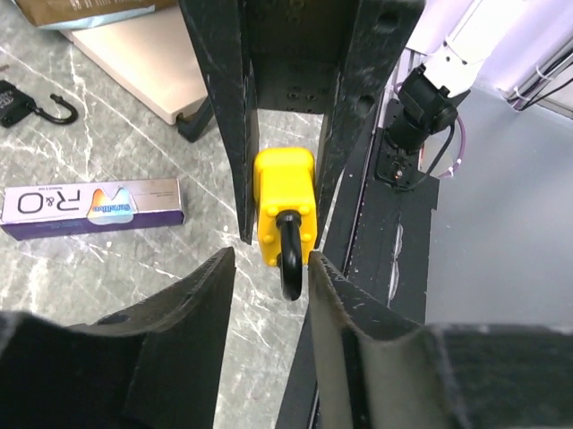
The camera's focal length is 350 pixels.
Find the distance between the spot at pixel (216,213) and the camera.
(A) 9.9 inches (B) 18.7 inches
(B)
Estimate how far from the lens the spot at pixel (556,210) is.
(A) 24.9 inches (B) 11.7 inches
(A)
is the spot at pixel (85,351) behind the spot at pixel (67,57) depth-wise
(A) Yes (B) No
(B)
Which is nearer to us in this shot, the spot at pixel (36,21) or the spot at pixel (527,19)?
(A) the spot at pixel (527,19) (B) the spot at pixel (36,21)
(B)
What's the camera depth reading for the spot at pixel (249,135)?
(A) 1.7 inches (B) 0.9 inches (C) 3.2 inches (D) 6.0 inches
(D)
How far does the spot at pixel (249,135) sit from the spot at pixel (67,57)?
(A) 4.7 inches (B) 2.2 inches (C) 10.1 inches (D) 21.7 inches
(D)
